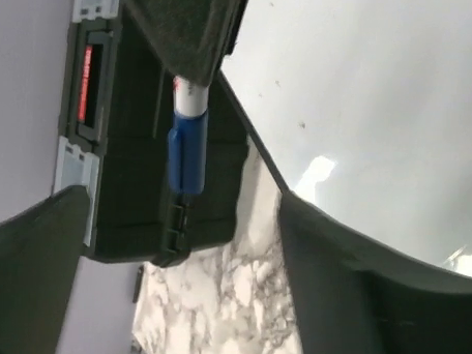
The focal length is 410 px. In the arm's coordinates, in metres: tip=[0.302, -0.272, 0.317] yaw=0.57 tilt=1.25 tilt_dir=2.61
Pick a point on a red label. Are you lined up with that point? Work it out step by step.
Red label: at (88, 48)
Where the gripper would land if lowered vertically: (189, 199)
Offset right in the image: about -0.320 m
Offset up in the image: about 0.183 m
Image right, in the arm's axes = (cos(yaw), sin(yaw)) = (cos(0.57), sin(0.57)) = (0.842, 0.540)
Image up, in the arm's axes = (-sin(yaw), cos(yaw)) = (-0.540, 0.842)
Move = offset right * image right + offset up * image up = -0.320 * (0.842, 0.540) + 0.183 * (-0.540, 0.842) = (-0.368, -0.019) m
Goal = tip + move = (0.302, -0.272) + (-0.368, -0.019) = (-0.066, -0.291) m
Length of the move = sqrt((-0.368)^2 + (-0.019)^2) = 0.368 m
Lined up (within 0.02 m)? 0.368 >= 0.02, so no
